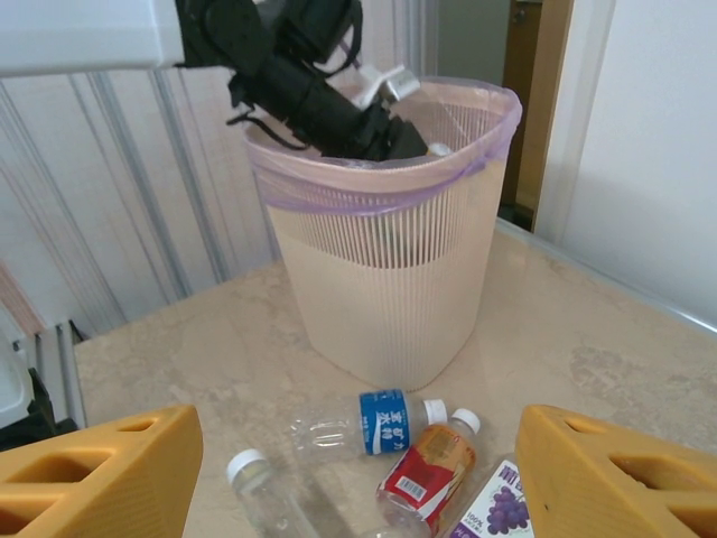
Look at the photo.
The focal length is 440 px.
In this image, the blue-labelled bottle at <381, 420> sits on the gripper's right.
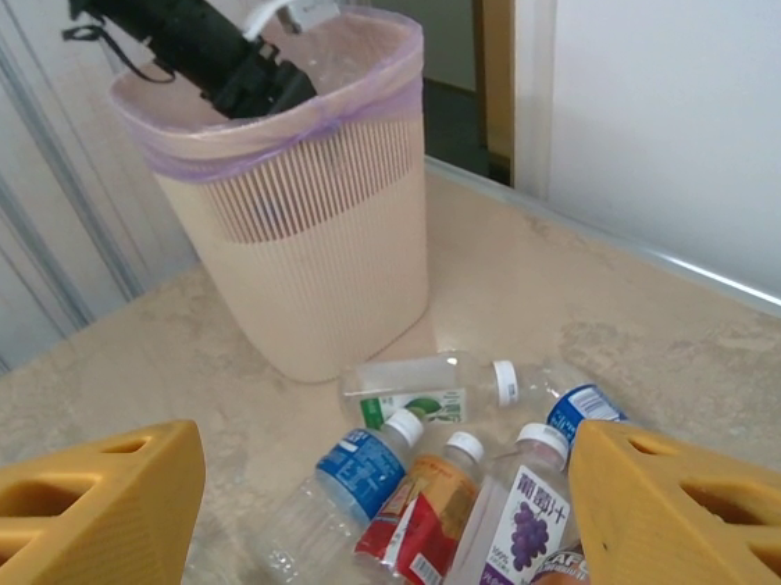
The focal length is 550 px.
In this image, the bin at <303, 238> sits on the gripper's left.
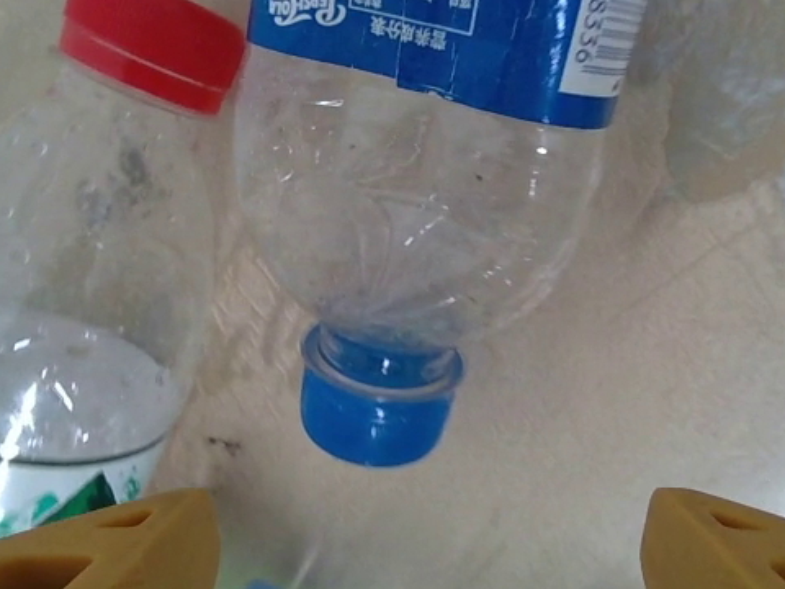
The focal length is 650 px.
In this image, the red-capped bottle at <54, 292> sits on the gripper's left.
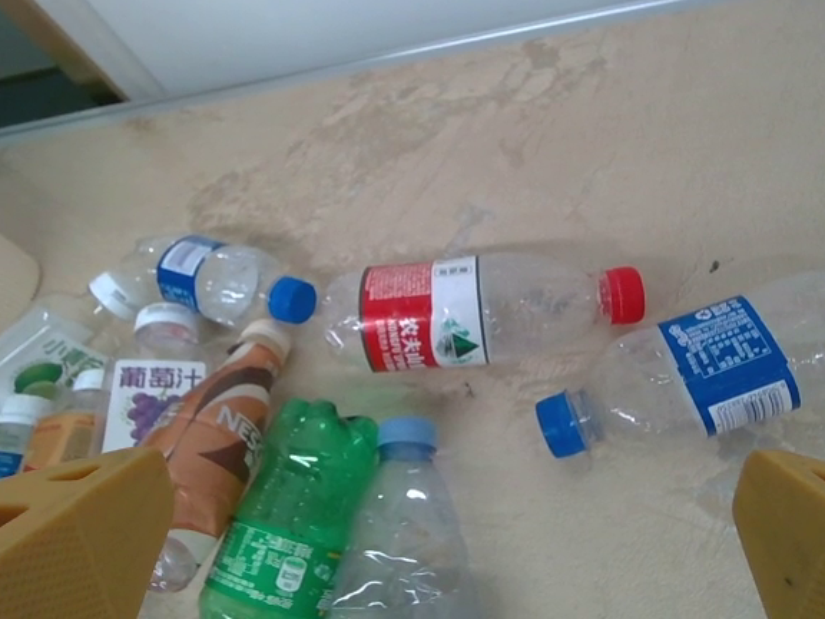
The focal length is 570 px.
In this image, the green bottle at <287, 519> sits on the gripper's left.
